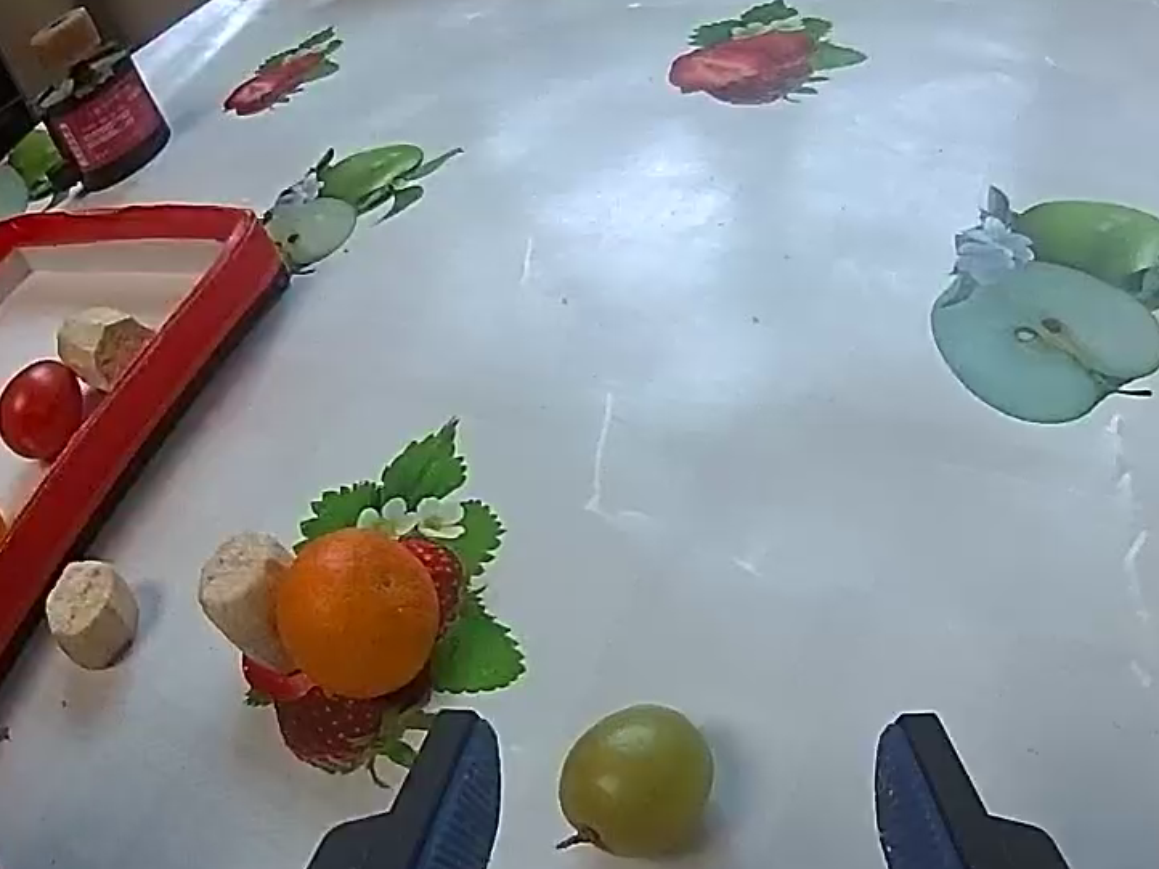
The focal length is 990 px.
**Question:** Nudge the green grape located at (634, 776) a little rightward in the picture: are the orange located at (353, 611) and the green grape located at (634, 776) then further apart or closer together?
**Answer:** Further apart.

**Question:** If the green grape located at (634, 776) rolls and bumps the orange located at (353, 611), does the orange located at (353, 611) get pushed right or left as the camera sees it?
**Answer:** Left.

